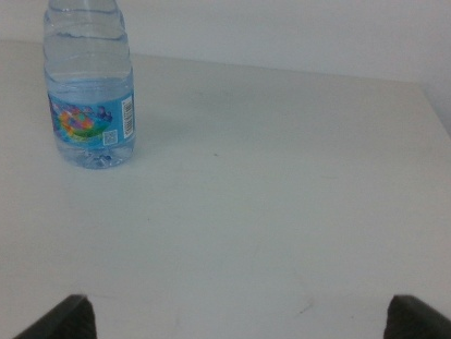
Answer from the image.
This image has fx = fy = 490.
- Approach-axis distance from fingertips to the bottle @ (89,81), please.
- 26.6 cm
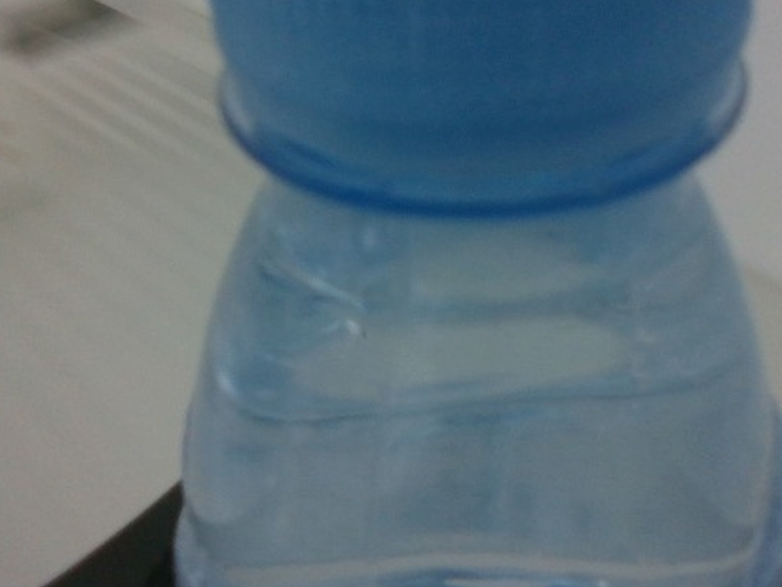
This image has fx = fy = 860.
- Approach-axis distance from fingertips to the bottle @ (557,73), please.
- 27.5 cm
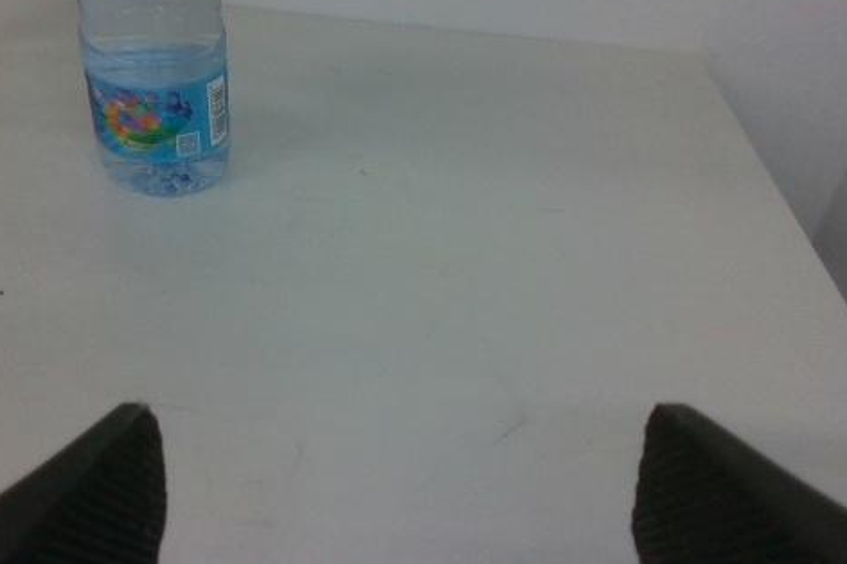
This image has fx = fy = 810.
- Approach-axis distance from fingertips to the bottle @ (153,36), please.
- 26.6 cm
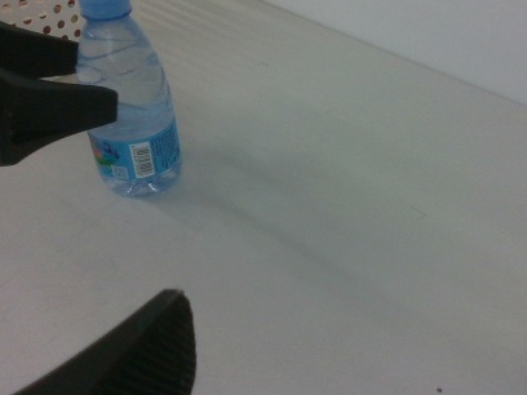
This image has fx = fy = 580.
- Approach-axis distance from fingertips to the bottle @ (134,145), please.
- 31.0 cm
